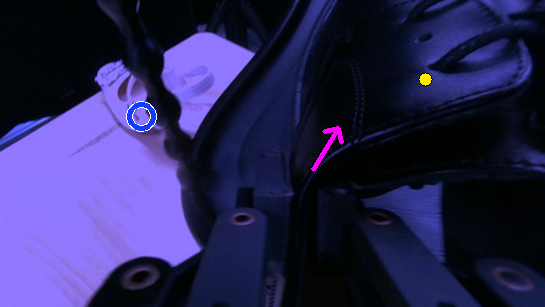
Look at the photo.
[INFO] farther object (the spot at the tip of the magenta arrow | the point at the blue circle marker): The point at the blue circle marker
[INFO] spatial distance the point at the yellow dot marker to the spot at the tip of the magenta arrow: 2.7 centimeters
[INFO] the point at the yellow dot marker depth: 8.3 centimeters
